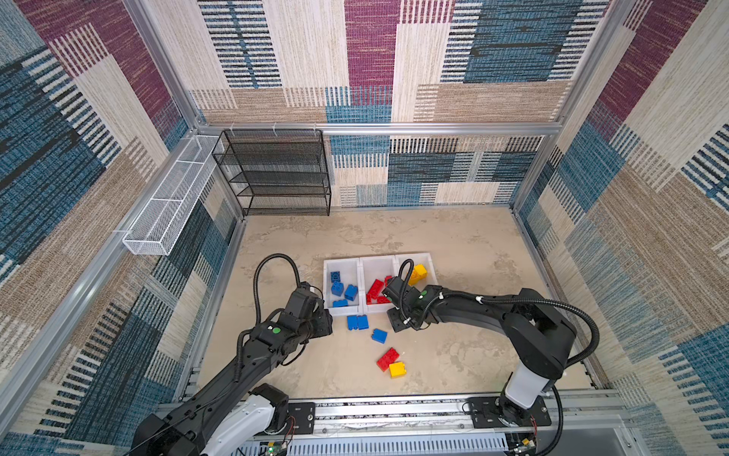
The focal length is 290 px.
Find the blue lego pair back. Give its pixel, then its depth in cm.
(359, 322), 90.3 cm
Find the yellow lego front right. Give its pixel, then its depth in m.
(398, 369), 0.806 m
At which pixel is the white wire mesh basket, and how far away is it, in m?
(162, 220), 0.737 m
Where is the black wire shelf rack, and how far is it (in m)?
(271, 172), 1.114 m
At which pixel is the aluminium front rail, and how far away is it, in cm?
(598, 417), 75.5 cm
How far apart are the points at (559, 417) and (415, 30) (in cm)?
105.8
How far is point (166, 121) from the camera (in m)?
0.827
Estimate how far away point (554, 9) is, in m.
0.728
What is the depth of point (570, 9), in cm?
73.0
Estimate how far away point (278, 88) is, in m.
0.867
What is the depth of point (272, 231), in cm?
116.0
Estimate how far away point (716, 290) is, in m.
0.549
